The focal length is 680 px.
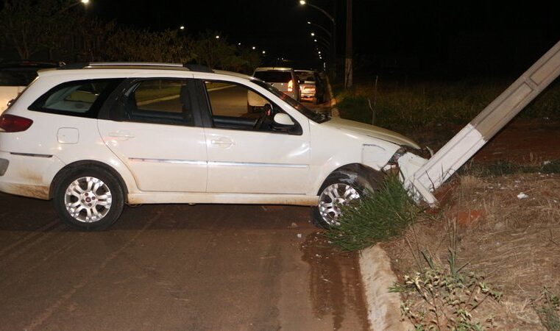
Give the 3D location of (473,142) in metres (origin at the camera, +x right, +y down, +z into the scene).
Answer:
(2.14, -0.26, 7.52)

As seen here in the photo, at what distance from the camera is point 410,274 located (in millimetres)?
5621

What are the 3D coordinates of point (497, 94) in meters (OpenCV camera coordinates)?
(6.88, -2.25, 21.53)

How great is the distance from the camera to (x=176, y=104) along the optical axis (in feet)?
85.6

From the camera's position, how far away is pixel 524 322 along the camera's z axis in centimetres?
457

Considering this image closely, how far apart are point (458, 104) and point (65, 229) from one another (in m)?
13.0

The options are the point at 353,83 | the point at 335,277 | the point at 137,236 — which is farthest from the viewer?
the point at 353,83

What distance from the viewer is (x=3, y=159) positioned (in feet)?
25.2

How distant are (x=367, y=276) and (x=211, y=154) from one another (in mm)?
2416

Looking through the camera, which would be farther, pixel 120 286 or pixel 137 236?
pixel 137 236

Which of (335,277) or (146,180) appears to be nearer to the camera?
(335,277)

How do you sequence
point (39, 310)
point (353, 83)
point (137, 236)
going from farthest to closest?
point (353, 83) → point (137, 236) → point (39, 310)

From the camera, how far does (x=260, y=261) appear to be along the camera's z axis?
267 inches

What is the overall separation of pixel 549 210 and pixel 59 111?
5352 mm

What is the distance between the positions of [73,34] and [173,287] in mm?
35806

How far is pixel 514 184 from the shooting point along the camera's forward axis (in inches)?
309

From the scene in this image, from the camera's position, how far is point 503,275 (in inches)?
211

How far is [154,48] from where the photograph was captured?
4328cm

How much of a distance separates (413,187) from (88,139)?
3.64 meters

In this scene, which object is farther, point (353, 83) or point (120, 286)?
point (353, 83)

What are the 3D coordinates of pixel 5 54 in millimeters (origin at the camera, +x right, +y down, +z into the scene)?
(-15787, -6370, 39062)

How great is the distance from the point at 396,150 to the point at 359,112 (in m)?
12.3

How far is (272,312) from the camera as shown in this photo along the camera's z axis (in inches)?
215
